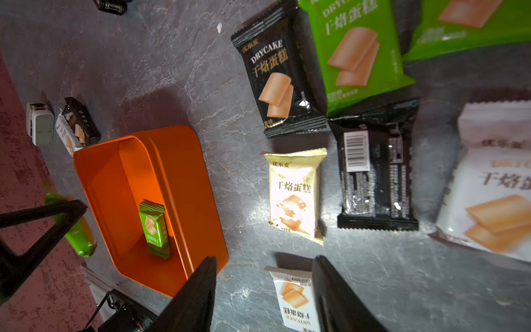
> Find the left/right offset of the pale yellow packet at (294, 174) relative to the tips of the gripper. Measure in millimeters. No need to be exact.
26 mm to the right
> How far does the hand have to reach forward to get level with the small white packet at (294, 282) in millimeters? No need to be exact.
56 mm
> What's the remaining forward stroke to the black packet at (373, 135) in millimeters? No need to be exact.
57 mm
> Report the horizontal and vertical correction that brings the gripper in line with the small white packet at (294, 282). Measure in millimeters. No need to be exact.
31 mm to the right, 98 mm down
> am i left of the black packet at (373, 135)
yes
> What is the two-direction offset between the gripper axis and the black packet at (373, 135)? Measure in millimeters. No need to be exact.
73 mm to the right, 48 mm up
